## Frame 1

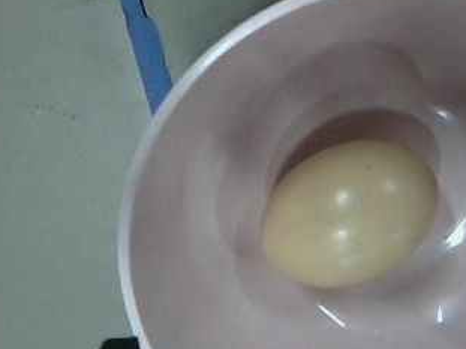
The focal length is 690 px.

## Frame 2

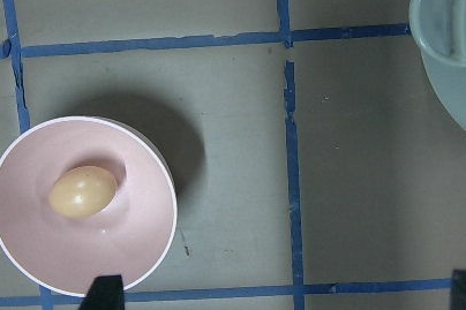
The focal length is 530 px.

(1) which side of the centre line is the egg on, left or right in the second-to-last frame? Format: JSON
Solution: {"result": "right"}
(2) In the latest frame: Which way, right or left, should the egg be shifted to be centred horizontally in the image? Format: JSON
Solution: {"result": "right"}
